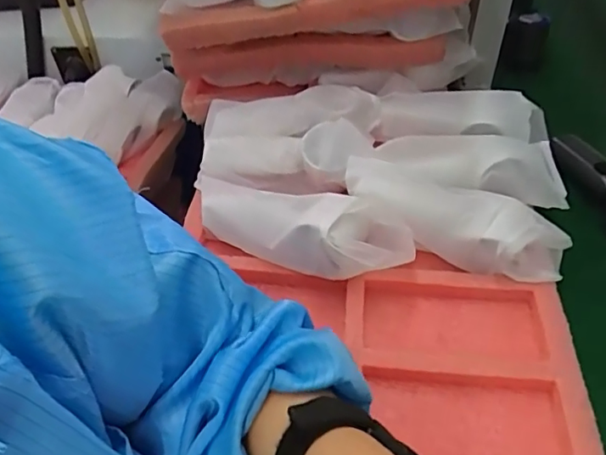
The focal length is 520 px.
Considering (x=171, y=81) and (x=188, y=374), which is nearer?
(x=188, y=374)

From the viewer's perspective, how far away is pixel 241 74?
26.14 inches

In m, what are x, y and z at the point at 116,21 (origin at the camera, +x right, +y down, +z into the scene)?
(-0.304, -0.335, 0.852)

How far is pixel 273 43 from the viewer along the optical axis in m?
0.60

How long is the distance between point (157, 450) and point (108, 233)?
13.2 centimetres

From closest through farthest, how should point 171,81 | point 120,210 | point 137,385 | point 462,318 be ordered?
point 120,210, point 137,385, point 462,318, point 171,81

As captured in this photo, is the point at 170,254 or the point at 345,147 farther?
the point at 345,147

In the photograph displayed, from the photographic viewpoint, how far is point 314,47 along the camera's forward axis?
60.6 cm

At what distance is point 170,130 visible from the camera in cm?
78.7

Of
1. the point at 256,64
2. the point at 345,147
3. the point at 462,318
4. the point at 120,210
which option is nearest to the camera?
the point at 120,210

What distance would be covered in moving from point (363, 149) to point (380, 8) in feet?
0.52

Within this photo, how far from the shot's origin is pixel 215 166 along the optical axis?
524 millimetres

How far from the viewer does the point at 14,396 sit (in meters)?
0.19

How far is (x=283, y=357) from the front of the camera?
28.7cm

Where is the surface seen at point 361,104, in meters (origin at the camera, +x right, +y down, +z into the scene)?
(0.063, -0.133, 0.567)

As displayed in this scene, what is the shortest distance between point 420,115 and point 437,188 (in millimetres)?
121

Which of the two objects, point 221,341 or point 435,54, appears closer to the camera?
point 221,341

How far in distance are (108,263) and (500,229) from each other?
0.32m

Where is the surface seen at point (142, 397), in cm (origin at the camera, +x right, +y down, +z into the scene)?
(-8.8, 9.4, 28.7)

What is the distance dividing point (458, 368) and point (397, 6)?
363 mm

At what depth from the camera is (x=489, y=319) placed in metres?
0.43

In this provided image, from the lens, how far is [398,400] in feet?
1.30

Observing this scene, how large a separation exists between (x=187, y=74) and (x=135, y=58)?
250 millimetres
